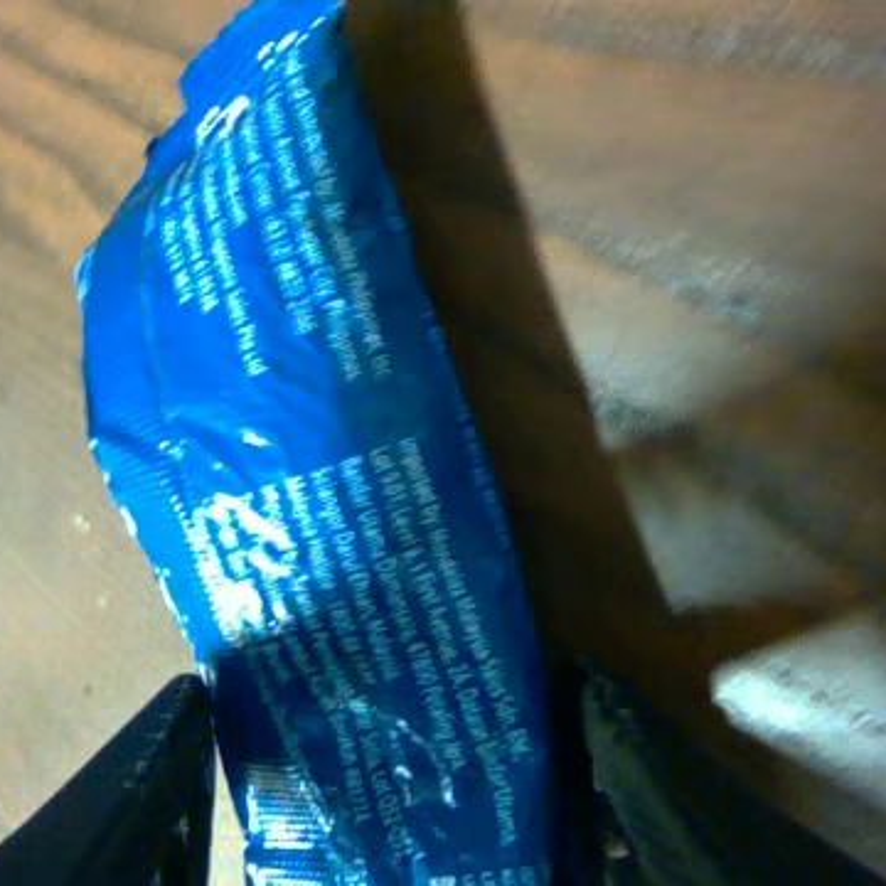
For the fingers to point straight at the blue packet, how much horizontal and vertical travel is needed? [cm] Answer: Left 1 centimetre, up 4 centimetres
